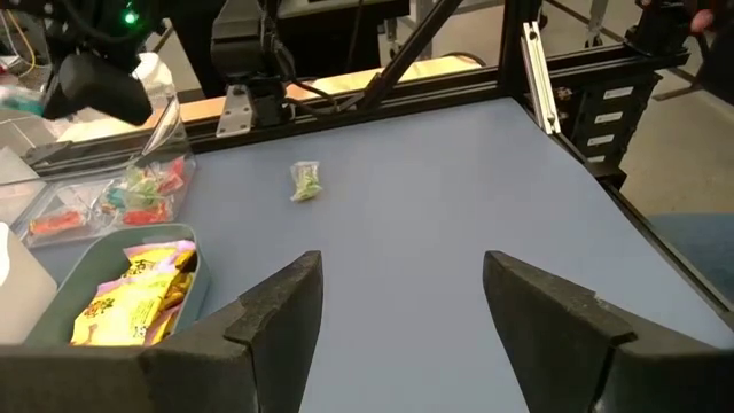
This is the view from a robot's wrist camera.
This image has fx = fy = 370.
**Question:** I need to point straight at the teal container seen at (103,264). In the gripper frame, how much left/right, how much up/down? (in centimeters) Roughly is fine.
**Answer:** 26 centimeters left, 11 centimeters down

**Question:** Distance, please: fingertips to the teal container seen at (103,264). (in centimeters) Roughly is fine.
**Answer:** approximately 35 centimeters

